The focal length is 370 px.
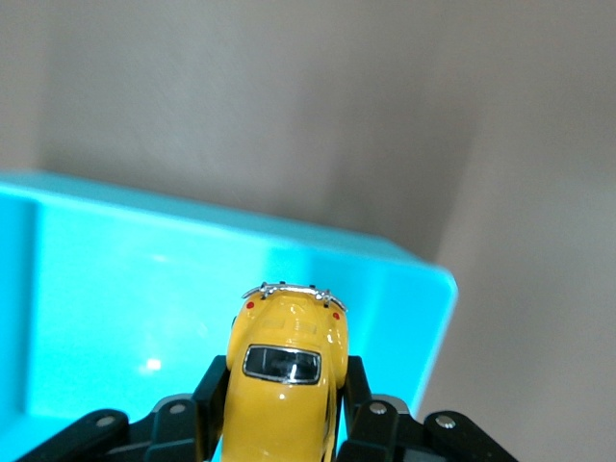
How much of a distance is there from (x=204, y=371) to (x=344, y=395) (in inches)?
9.23

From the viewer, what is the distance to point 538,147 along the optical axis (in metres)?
0.318

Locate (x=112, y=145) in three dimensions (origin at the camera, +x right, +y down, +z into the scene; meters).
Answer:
(-0.152, -0.068, 0.284)

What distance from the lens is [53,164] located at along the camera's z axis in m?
0.283

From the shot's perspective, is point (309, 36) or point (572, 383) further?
point (572, 383)

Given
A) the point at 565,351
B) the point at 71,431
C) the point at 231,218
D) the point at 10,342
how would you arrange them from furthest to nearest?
the point at 565,351 > the point at 10,342 > the point at 231,218 > the point at 71,431

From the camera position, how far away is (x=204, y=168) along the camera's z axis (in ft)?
0.967

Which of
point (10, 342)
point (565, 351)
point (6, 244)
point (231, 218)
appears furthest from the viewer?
point (565, 351)

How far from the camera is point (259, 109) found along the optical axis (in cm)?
28.8

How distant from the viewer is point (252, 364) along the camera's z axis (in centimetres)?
12.8

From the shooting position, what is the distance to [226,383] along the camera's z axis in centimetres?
14.9

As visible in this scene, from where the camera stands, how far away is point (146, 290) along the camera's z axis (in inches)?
12.35

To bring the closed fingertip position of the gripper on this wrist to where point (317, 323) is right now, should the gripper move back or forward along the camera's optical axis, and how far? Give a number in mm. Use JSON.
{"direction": "back", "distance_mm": 26}

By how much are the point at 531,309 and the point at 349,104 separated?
261 mm

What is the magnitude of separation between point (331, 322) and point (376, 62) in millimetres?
225

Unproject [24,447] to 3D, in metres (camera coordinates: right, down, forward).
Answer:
(-0.236, 0.175, 0.307)

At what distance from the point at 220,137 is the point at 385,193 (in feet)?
0.464

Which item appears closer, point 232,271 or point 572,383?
point 232,271

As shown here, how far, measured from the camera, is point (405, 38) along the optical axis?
0.286m

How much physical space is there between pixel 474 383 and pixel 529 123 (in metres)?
0.252

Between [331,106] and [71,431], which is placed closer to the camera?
[71,431]

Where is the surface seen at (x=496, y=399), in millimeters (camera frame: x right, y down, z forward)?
(191, 170, 381)

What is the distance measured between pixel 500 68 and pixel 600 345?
295mm

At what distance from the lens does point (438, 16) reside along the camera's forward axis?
28.4 cm

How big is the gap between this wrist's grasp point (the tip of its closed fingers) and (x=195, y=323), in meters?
0.185

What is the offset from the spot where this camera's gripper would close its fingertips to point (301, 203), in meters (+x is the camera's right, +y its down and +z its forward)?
(0.003, -0.088, 0.145)

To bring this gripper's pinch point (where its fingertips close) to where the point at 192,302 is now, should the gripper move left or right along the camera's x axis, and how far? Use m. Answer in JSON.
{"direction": "left", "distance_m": 0.092}
